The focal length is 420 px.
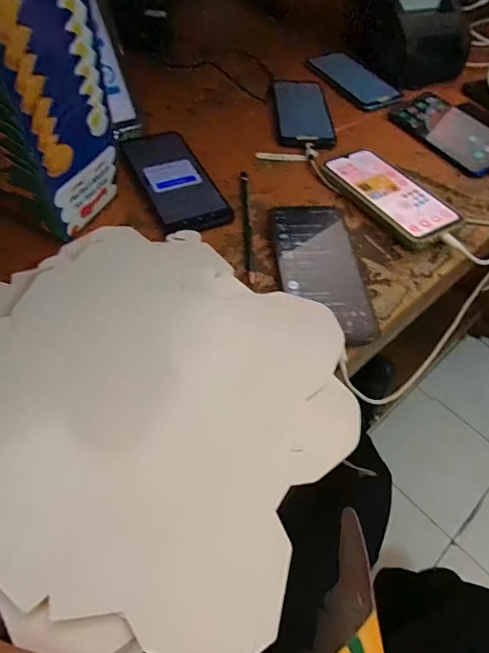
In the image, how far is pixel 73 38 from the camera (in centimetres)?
31.0

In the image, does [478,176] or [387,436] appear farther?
[387,436]

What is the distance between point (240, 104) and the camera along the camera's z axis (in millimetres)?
578

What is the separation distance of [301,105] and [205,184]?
0.735ft

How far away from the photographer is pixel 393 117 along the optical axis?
0.585 metres

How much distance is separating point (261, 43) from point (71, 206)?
2.283 ft

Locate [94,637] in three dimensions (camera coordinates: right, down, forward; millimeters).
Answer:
(-78, 161, 217)

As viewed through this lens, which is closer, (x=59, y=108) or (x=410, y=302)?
(x=59, y=108)

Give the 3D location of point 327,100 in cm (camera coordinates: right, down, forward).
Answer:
(11.8, -32.2, 59.8)

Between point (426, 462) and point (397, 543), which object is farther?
point (426, 462)

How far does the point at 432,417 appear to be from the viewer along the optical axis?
1.223m

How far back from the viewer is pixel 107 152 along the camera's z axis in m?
0.407

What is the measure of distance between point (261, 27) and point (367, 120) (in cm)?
45.5

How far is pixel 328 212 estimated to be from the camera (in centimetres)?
44.3

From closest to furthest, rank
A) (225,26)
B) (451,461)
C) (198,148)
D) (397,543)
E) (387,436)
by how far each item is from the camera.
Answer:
(198,148)
(225,26)
(397,543)
(451,461)
(387,436)

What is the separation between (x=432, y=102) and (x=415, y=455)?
37.93 inches

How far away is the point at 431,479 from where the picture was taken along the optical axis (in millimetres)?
1176

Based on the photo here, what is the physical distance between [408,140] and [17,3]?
46.7 cm

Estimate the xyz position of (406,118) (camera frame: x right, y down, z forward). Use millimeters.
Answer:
(224, -288, 581)

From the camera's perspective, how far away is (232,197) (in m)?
0.461

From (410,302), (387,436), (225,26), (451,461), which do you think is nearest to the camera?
(410,302)

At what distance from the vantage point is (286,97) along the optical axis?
586mm

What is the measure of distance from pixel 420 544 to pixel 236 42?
1195 mm
